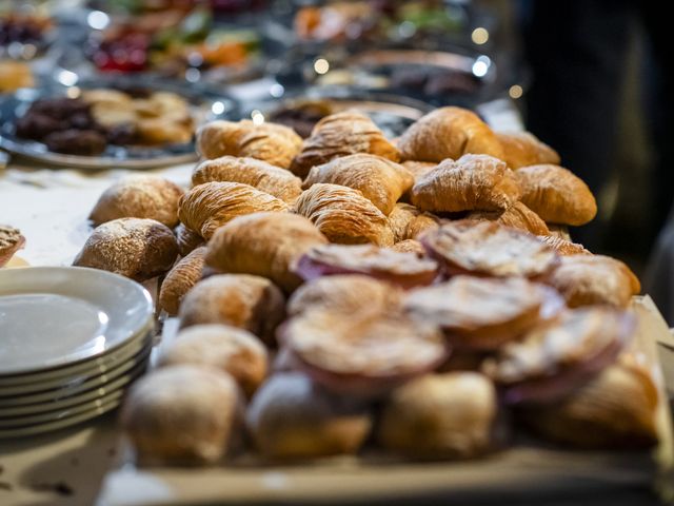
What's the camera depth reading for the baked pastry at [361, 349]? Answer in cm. around 74.2 centimetres
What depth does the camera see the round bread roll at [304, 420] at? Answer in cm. around 73.0 centimetres
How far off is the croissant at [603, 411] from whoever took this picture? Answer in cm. around 73.7 centimetres
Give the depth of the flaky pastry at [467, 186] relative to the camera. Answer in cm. around 104.1 centimetres
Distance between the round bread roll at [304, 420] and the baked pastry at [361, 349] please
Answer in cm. around 5.1 centimetres
